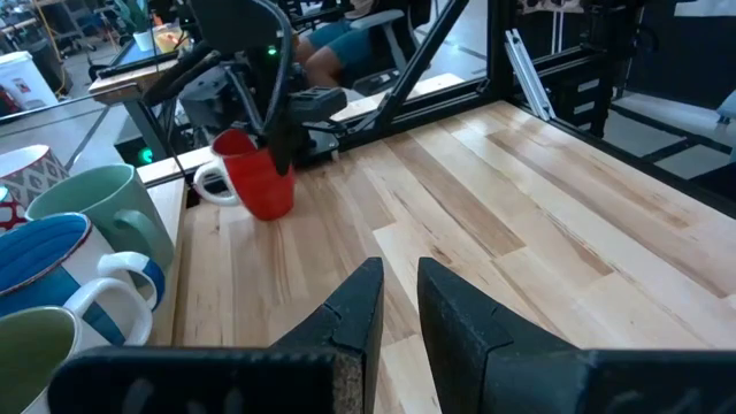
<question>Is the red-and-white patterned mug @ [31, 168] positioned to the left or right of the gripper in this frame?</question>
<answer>left</answer>
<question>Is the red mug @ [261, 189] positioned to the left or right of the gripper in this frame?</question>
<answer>left</answer>
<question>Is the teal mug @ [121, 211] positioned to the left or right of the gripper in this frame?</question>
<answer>left</answer>
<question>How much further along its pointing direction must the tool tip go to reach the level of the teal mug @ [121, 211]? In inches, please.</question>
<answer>7.6</answer>
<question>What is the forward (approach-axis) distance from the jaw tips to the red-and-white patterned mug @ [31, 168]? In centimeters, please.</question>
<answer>27.0</answer>
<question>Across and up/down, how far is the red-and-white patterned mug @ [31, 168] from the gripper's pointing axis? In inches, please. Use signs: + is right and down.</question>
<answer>-14.0, 1.3</answer>
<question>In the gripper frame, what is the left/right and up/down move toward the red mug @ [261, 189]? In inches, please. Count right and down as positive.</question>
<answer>-5.7, 3.0</answer>
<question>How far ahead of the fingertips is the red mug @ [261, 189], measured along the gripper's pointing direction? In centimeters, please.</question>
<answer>34.0</answer>
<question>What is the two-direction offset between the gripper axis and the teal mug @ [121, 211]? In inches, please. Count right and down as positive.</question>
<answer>-8.7, 2.0</answer>
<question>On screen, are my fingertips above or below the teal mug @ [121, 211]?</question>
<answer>below</answer>
